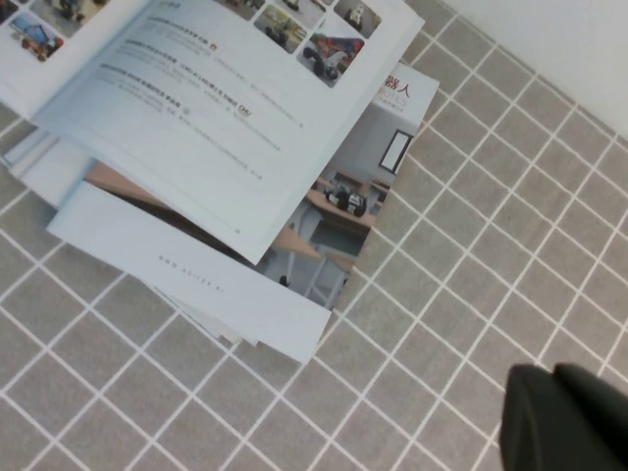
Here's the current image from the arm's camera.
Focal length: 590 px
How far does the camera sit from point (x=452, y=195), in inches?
20.8
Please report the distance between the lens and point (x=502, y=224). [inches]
20.8
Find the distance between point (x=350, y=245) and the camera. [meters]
0.480
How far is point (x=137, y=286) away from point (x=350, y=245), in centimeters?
16.7
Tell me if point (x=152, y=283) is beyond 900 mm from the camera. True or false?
False
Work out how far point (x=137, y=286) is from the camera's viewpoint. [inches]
17.4
